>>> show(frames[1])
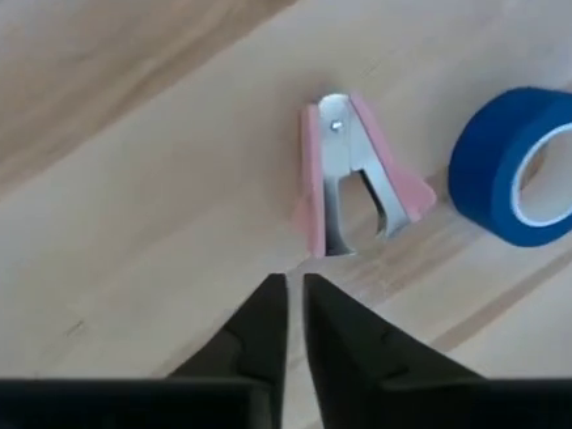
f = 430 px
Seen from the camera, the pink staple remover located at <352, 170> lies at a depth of 15 centimetres.
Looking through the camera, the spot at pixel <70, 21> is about 12 centimetres away.
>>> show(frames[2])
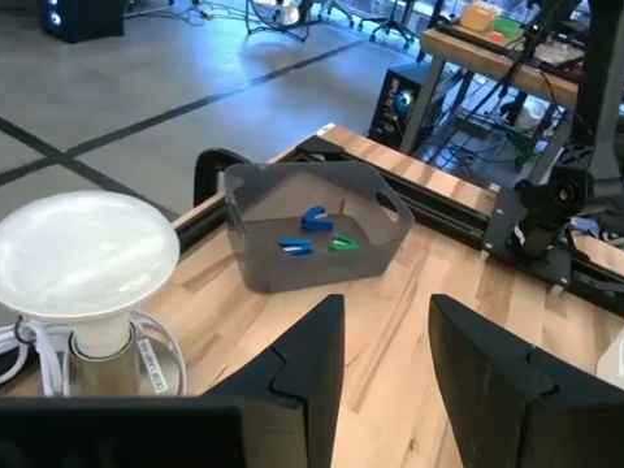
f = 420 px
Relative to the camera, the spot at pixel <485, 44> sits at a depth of 165 centimetres.
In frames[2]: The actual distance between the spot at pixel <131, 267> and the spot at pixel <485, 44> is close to 181 centimetres.
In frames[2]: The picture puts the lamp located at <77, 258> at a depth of 23 centimetres.
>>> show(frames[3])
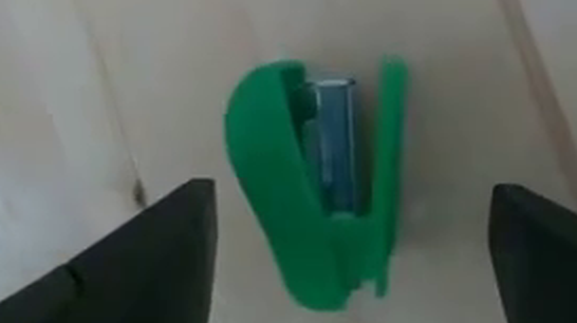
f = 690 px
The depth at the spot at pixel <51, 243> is 14 centimetres.
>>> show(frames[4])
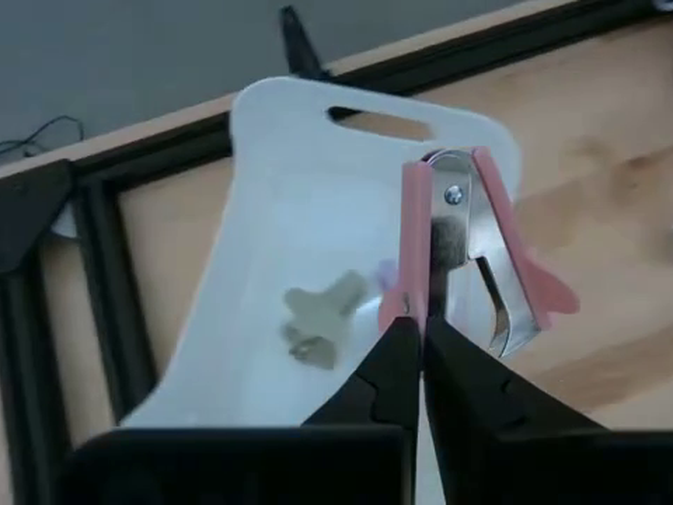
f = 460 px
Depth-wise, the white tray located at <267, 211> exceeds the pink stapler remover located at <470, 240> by 15 centimetres.
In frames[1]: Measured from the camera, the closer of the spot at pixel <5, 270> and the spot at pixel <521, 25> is the spot at pixel <5, 270>.
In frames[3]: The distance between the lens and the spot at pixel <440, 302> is 12 centimetres.
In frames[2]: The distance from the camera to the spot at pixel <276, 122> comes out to 264 centimetres.
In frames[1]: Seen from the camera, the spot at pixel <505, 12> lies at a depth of 16 centimetres.
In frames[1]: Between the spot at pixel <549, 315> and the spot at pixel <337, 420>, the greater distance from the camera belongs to the spot at pixel <549, 315>.
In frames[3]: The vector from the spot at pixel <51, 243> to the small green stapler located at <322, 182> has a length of 7 centimetres.
